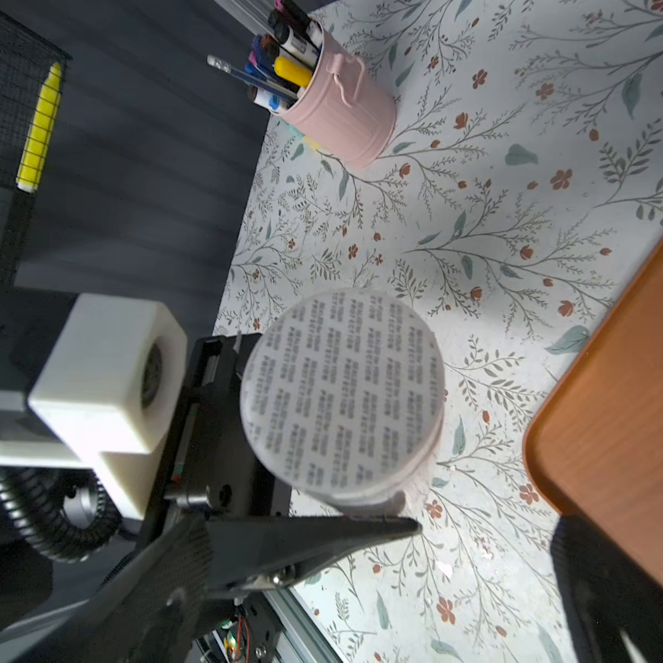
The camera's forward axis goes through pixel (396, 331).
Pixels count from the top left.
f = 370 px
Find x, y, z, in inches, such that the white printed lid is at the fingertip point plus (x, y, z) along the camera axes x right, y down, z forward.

-0.5, -1.4, 0.1

